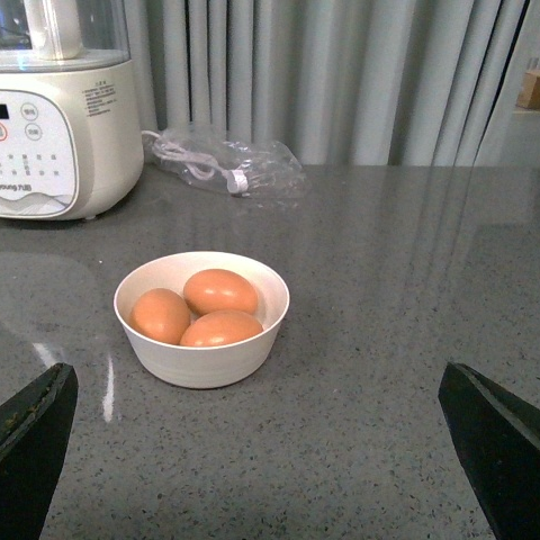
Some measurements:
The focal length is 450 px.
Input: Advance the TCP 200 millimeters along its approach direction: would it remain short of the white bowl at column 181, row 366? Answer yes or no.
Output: No.
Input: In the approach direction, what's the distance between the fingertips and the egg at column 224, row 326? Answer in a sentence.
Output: Depth-wise, along the approach, the egg at column 224, row 326 lies in front of the fingers by 151 millimeters.
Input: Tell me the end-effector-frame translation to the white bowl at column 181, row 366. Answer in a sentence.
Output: In the end effector's own frame, reaching the white bowl at column 181, row 366 takes a move of 28 millimeters left, 115 millimeters down and 133 millimeters forward.
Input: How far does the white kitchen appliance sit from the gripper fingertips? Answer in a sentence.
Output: The distance from the fingertips to the white kitchen appliance is 418 millimeters.
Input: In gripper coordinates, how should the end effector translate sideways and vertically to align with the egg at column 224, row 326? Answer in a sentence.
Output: The sideways and vertical offset from the gripper's axis to the egg at column 224, row 326 is 2 millimeters left and 98 millimeters down.
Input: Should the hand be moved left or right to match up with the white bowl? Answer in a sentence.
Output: The lateral correction needed for the white bowl is to the left.
